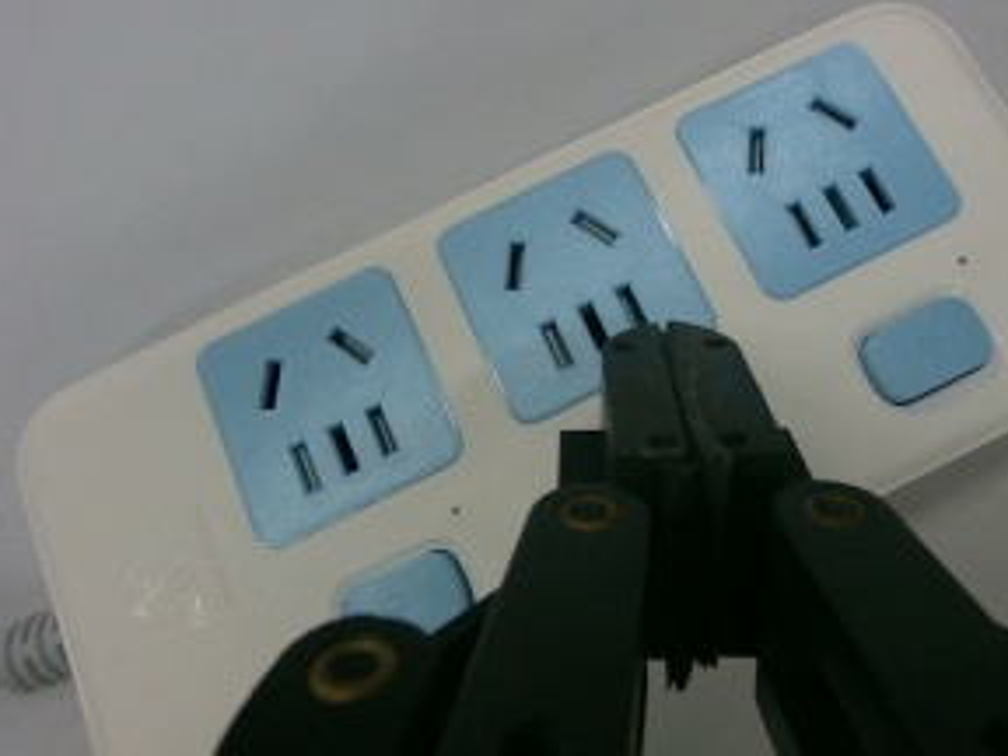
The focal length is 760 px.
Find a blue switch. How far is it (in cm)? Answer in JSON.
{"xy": [929, 348], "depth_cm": 11.4}
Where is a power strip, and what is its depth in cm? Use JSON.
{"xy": [285, 477], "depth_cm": 11.5}
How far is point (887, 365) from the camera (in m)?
0.11
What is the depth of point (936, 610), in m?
0.06
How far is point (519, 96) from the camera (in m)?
0.16
